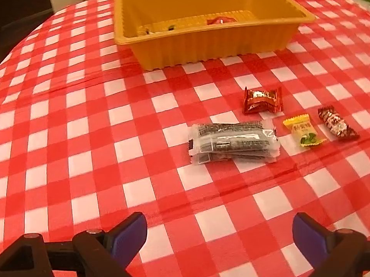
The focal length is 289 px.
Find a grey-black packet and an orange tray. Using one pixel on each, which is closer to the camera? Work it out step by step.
Grey-black packet: pixel (233, 143), depth ≈ 27.1 cm
Orange tray: pixel (205, 36), depth ≈ 35.0 cm
Comparison: 27.1 < 35.0
Closer to the camera: grey-black packet
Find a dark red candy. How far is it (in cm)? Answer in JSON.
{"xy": [337, 127], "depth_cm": 30.0}
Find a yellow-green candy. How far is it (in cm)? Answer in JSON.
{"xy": [304, 131], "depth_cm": 29.6}
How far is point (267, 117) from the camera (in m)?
0.325
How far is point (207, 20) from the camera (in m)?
0.449
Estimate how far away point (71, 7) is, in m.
0.571
